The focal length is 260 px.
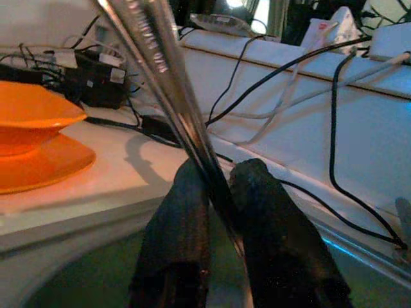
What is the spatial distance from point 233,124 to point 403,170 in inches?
11.10

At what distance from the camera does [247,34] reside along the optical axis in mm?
466

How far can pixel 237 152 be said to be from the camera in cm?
50.5

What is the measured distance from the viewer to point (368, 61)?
353 mm

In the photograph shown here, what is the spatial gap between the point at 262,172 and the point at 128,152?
14.47 inches

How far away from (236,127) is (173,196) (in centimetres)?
44.5

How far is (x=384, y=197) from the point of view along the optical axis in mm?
368

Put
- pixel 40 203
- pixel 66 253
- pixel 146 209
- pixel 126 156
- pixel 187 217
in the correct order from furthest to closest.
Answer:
pixel 126 156, pixel 146 209, pixel 40 203, pixel 66 253, pixel 187 217

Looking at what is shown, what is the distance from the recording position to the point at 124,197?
0.292 m

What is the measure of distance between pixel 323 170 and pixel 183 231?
16.09 inches

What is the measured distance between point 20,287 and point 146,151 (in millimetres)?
307

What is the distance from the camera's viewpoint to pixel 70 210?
23.9cm

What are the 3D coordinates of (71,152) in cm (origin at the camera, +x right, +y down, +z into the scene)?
(-17.1, 0.1, 32.6)

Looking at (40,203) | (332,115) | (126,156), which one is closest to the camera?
(40,203)

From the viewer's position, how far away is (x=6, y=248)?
0.577ft

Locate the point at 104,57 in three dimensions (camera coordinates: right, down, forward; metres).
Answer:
(-0.249, -0.230, 0.629)

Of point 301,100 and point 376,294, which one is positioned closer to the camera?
point 376,294

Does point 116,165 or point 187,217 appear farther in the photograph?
point 116,165

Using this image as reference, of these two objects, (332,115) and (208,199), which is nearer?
(208,199)

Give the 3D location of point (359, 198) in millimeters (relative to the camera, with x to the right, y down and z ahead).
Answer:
(233, 70, 387)

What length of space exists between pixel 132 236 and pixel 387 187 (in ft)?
1.152

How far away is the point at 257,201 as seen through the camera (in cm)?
7.2

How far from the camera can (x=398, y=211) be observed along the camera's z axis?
0.302 metres
